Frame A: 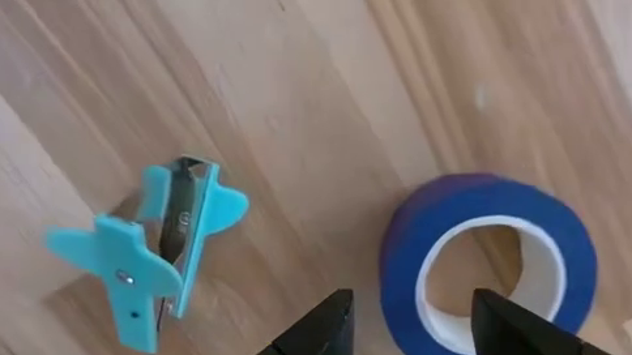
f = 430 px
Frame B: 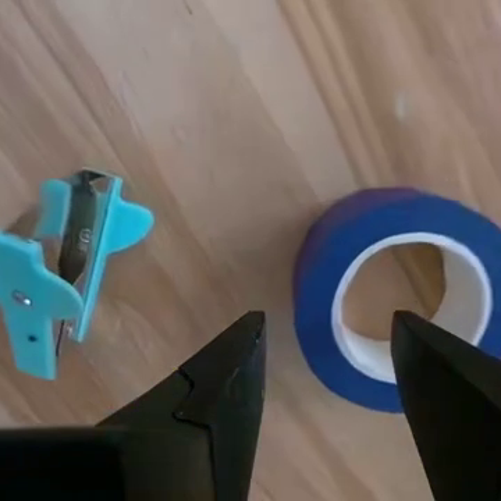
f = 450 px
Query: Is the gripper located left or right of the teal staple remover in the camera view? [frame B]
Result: right
